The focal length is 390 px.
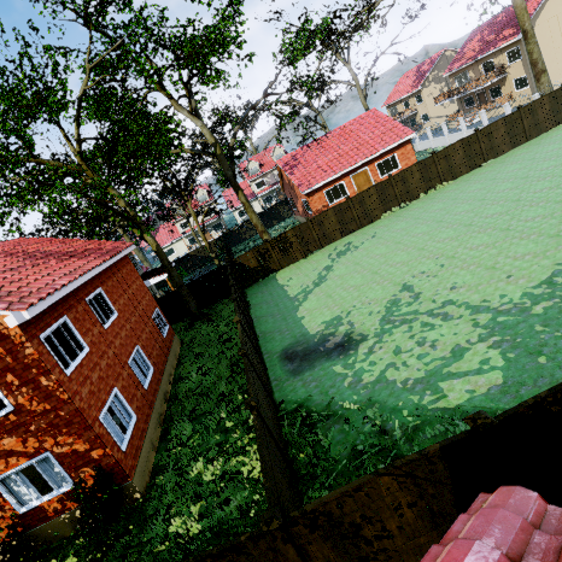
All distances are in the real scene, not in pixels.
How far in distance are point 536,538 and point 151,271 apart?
3670 cm

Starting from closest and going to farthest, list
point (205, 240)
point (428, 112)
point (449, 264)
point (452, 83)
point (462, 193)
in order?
1. point (449, 264)
2. point (462, 193)
3. point (205, 240)
4. point (452, 83)
5. point (428, 112)

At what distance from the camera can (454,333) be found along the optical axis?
12.4 meters

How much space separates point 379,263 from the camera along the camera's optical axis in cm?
2093

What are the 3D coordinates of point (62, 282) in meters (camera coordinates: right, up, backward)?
(-7.13, -0.07, -11.91)

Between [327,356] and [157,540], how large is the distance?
8.07 m

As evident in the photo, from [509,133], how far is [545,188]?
11682mm

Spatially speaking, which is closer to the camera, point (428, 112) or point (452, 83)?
point (452, 83)

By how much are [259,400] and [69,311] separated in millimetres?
7407

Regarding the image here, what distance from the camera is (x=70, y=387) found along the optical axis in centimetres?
1040

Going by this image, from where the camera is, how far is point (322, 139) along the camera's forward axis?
38455mm

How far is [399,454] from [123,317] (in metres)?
12.8

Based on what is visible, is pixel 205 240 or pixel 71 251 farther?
pixel 205 240

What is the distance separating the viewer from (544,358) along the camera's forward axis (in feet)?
32.5

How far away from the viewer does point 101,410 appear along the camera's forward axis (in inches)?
446

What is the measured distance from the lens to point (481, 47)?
49958 mm

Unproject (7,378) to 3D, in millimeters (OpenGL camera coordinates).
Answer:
(-7495, -2665, -9756)

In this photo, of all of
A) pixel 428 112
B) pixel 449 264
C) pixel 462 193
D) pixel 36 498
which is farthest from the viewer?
pixel 428 112

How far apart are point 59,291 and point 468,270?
14.8 m

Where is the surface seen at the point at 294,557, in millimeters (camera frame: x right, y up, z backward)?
(199, -4262, -5724)

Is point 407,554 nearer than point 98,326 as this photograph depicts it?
Yes

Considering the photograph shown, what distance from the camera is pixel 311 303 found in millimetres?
20048

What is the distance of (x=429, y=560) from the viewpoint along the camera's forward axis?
8.20ft
